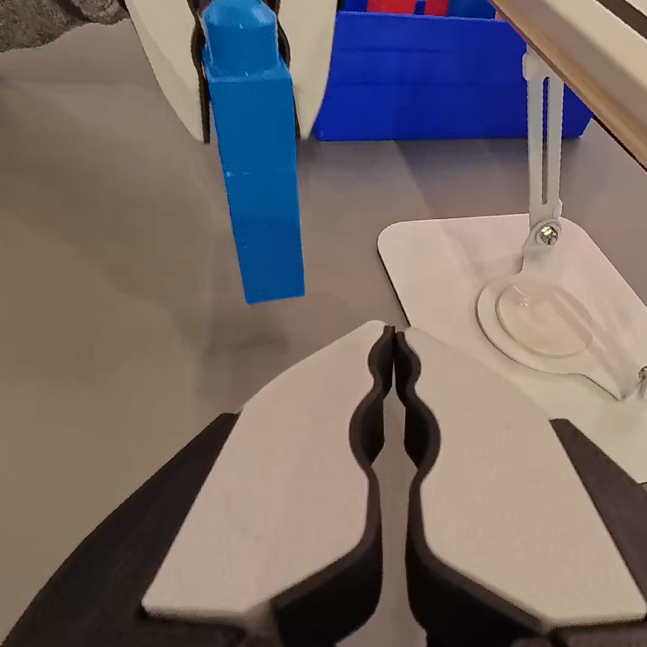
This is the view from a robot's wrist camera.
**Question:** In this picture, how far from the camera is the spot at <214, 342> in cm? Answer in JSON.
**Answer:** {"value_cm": 30.8}

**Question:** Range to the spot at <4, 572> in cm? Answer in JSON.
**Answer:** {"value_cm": 22.2}

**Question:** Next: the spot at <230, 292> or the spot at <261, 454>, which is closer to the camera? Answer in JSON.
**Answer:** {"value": "spot at <261, 454>"}

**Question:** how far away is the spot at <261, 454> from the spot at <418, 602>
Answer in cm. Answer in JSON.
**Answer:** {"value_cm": 3.4}

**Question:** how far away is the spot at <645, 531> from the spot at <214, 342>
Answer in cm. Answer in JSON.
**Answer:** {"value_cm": 26.2}

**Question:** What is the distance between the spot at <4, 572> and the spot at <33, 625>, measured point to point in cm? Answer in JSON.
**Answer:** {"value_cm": 19.1}

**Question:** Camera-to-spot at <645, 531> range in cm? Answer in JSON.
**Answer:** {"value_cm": 6.8}

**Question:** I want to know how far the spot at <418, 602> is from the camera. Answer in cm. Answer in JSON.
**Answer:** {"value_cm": 7.3}

